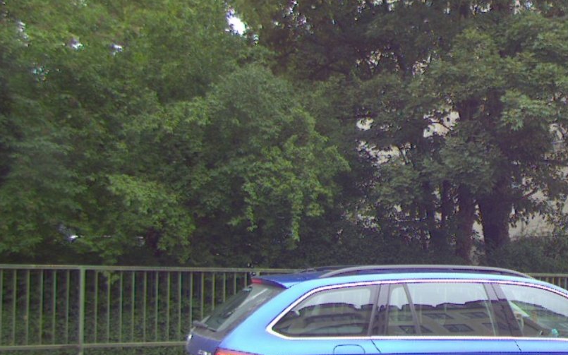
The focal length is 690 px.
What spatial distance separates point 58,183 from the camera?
12792 millimetres

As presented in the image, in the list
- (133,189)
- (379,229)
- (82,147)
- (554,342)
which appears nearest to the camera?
(554,342)

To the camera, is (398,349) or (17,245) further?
(17,245)

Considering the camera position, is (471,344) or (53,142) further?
(53,142)

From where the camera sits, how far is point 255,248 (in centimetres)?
1460

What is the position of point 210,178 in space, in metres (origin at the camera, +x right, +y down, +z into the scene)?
(-1.31, 0.05, 13.58)

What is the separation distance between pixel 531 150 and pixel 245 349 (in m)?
13.6

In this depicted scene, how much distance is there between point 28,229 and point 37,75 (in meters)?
3.25

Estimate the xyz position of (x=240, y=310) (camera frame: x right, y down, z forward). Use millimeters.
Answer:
(-262, 809, 4446)

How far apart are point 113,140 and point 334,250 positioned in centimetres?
506

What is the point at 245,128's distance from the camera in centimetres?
1343

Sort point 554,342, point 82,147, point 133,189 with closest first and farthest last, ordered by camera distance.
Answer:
1. point 554,342
2. point 133,189
3. point 82,147

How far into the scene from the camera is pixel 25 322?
44.0ft

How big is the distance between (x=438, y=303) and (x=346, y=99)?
12011 millimetres

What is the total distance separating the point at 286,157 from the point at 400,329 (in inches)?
350

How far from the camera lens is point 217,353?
4.20 meters

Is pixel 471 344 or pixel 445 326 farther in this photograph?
pixel 445 326

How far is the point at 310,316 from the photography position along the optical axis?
176 inches

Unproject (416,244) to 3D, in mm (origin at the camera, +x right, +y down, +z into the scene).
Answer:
(3089, 1491, 15973)

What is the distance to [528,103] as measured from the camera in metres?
11.0

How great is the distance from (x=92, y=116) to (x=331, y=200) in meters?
4.97

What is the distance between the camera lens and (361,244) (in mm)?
15368

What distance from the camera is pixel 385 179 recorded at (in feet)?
45.2
